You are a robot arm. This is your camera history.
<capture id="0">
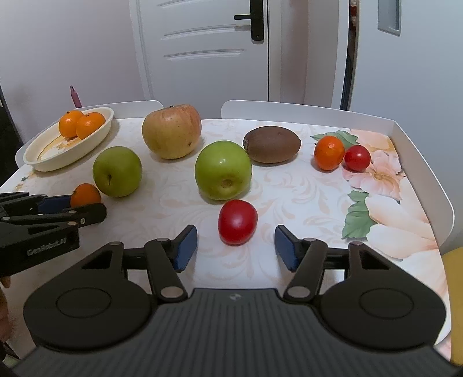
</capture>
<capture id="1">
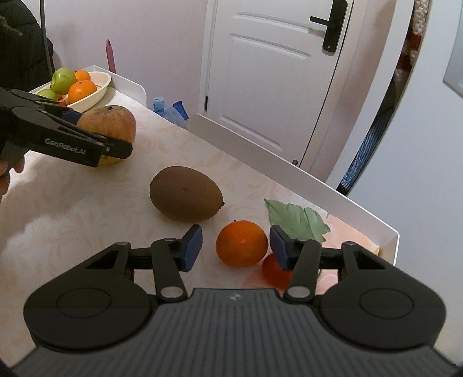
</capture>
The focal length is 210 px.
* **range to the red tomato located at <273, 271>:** 14.7 centimeters
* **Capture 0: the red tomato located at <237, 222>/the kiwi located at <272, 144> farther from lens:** the kiwi
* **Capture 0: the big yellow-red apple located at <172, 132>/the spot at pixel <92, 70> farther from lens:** the spot at pixel <92, 70>
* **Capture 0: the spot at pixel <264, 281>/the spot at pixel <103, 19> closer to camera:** the spot at pixel <264, 281>
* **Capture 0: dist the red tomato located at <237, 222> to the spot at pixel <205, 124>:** 21.5 centimeters
